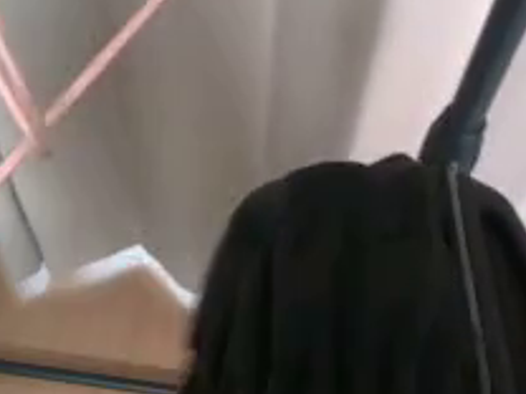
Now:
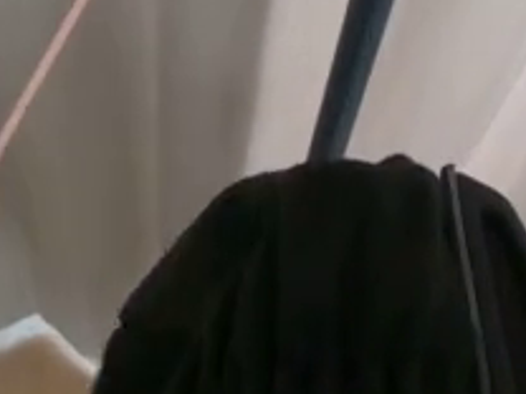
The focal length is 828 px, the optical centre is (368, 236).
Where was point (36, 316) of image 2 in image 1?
[138, 247]
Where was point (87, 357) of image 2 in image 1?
[186, 289]
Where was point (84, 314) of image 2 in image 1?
[185, 245]
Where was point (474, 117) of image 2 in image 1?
out of view
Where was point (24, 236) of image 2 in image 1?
[132, 164]
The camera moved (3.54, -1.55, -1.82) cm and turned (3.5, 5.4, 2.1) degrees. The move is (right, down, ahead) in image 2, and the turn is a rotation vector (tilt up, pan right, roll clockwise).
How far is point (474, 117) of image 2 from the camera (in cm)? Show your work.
In image 1: out of view, so can't triangulate
Depth by eye ≈ 79.9 cm
